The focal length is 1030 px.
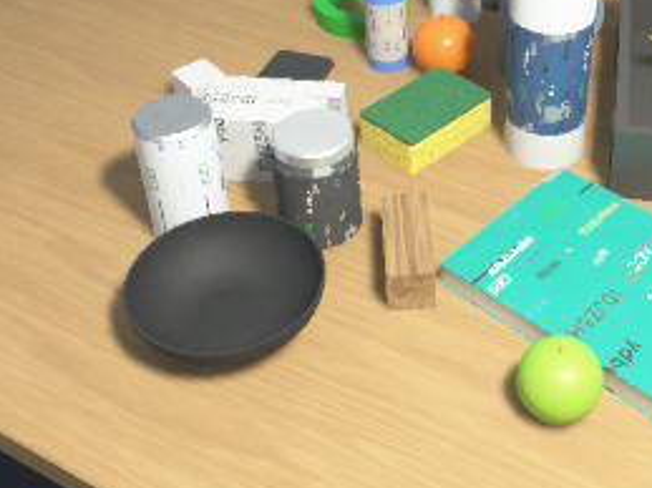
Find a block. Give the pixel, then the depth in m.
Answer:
(409, 252), 0.834 m

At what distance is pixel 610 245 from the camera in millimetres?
845

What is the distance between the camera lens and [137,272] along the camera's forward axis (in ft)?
2.762

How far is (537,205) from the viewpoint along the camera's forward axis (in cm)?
88.9

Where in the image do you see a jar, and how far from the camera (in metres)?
(318, 174), 0.841 metres

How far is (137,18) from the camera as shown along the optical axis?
1211 millimetres

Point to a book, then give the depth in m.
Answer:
[633, 300], 0.799 m

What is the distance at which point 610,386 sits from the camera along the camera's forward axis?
765 mm

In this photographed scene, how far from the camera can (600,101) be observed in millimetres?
1028

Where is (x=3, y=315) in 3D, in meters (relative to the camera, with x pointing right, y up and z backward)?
(-0.256, -0.054, -0.877)

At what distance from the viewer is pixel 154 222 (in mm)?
911

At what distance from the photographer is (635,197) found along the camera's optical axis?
2.999 feet
